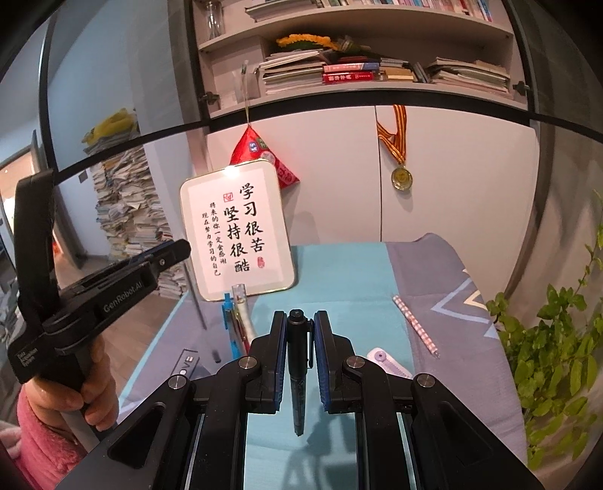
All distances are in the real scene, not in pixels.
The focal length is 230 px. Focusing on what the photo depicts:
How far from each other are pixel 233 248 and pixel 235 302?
19.0 cm

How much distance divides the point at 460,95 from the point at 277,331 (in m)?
0.704

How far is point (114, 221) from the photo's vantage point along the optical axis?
1.076 meters

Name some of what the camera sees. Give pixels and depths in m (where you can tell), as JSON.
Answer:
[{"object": "pink sleeve", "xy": [45, 444]}, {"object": "pink checked pencil", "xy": [415, 326], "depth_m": 0.300}, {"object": "cup", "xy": [241, 320], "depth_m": 0.236}, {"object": "white-purple eraser", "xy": [384, 362]}, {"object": "black pen", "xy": [299, 358], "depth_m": 0.120}, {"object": "clear pen", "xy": [198, 298]}]

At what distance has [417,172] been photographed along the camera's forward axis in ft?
1.764

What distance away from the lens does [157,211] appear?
908mm

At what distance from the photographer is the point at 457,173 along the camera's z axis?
49.7 centimetres

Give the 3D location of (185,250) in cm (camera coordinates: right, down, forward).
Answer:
(-10.2, -0.7, 19.0)

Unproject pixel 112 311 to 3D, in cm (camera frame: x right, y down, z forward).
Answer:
(-10.1, 2.9, 9.2)

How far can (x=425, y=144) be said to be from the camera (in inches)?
19.24

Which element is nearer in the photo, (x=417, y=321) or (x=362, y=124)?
(x=417, y=321)

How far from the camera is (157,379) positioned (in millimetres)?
280

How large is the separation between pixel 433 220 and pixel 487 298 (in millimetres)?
433

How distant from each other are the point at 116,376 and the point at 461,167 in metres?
1.671

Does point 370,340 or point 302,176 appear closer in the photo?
point 370,340

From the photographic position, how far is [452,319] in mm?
298

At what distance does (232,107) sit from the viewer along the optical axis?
57.7cm

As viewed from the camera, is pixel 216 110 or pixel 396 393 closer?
pixel 396 393
